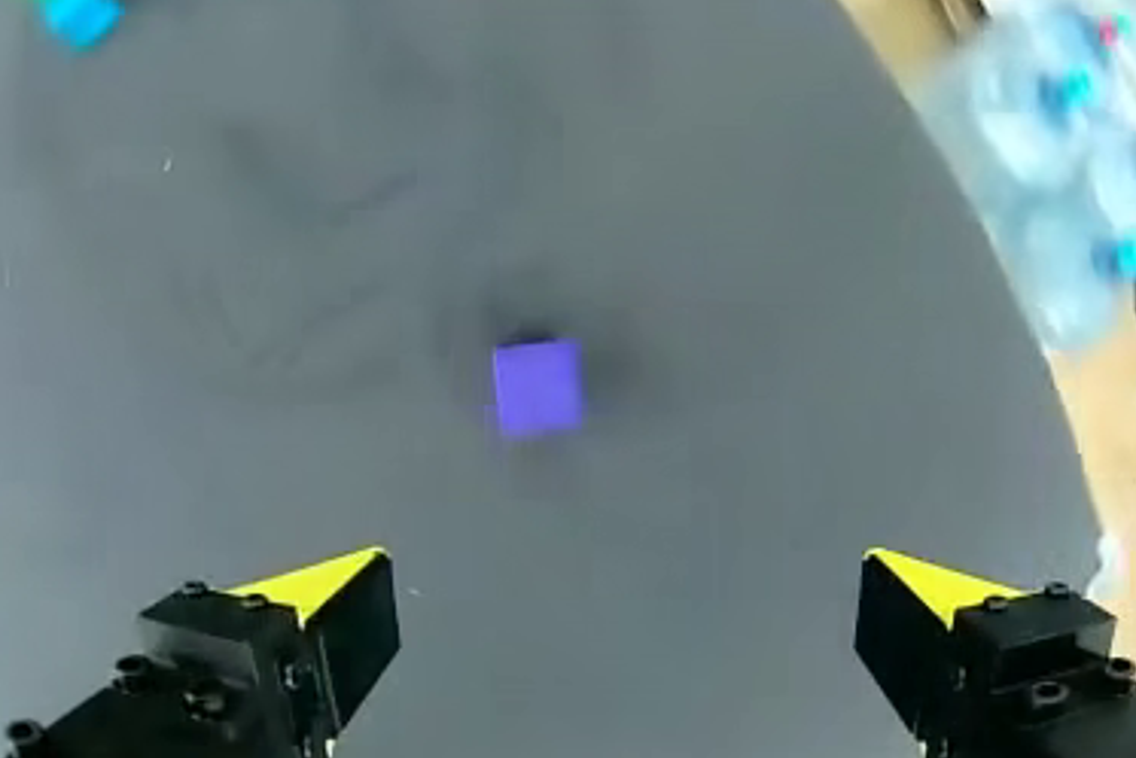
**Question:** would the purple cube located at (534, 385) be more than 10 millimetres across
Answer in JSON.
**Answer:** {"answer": true}

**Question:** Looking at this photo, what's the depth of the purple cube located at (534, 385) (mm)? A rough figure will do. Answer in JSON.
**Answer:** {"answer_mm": 219}

